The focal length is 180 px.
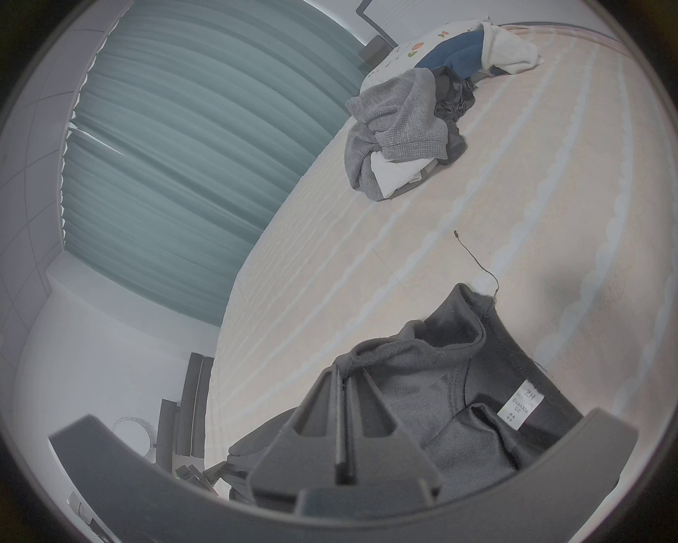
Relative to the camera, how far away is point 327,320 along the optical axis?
0.275 meters

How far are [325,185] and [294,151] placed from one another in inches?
35.72

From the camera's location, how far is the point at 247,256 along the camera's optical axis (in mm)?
1651

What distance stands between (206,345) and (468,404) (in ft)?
8.877

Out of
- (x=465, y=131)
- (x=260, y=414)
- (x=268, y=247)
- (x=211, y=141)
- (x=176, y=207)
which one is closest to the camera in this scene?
(x=465, y=131)

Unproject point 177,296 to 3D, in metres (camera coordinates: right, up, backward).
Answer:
(-1.903, -0.291, -1.728)

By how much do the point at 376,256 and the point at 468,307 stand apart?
0.146m

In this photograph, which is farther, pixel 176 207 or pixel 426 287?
pixel 176 207

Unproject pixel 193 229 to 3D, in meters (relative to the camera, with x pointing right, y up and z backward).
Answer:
(-1.287, 0.372, -1.346)

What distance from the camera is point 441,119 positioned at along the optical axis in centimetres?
20.0

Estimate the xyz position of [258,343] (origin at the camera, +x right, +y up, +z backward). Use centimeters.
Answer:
(-21.8, -19.5, -45.9)

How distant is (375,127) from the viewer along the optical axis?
0.815ft

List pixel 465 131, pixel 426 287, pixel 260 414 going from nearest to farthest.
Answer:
pixel 426 287 → pixel 465 131 → pixel 260 414

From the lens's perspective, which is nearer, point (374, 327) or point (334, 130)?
point (374, 327)

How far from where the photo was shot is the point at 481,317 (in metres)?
0.120

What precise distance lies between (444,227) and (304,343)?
27.0 centimetres

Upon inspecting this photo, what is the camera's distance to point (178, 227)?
1.283m

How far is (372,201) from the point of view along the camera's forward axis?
0.318 meters

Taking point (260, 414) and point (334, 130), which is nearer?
point (260, 414)

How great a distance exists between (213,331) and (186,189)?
184.1 centimetres

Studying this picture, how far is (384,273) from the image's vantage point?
0.228 meters

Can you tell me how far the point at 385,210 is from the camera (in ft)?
0.911

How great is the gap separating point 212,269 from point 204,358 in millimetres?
1128
